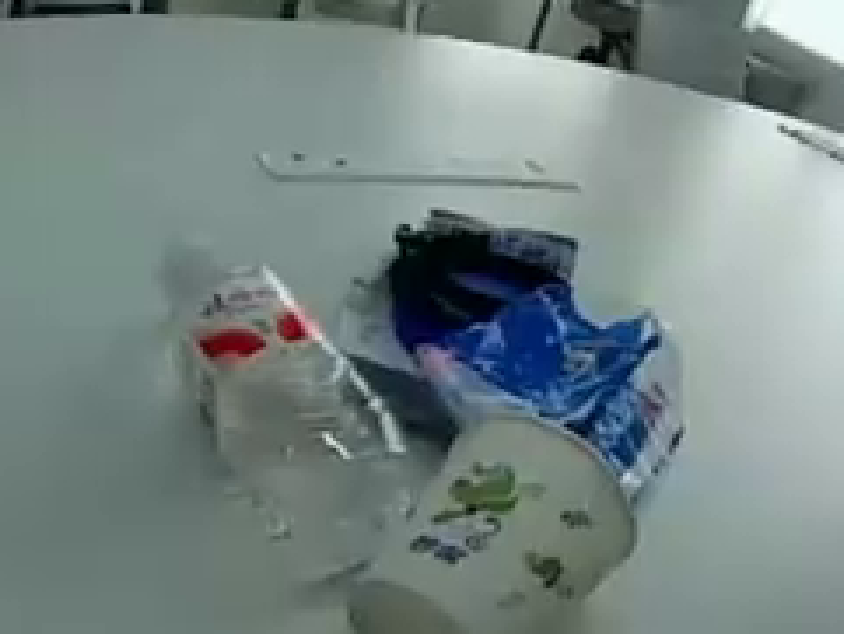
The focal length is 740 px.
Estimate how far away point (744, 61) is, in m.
1.712
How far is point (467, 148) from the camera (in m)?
0.650
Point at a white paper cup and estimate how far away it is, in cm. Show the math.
Pixel: (520, 523)
Edges: (418, 501), (560, 621)
Span in the image = sqrt((560 - 418)^2 + (621 - 501)^2) = 186 px
True span ≈ 5.6 cm
Distance from the camera = focal length * true span / span in the image = 740 * 5.6 / 186 = 22.3 cm
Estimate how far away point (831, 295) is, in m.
0.650
